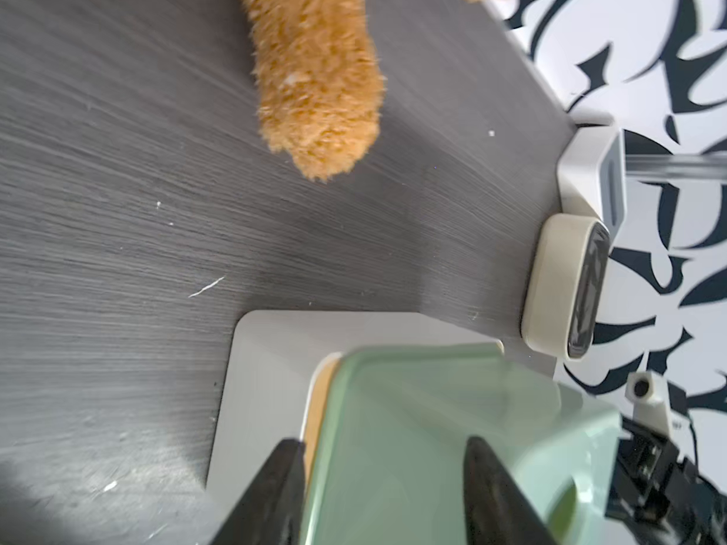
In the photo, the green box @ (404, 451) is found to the right of the gripper.
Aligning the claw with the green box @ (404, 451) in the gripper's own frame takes 0.5 in to the right and 2.8 in down.
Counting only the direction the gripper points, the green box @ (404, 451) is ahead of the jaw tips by 2.2 in.
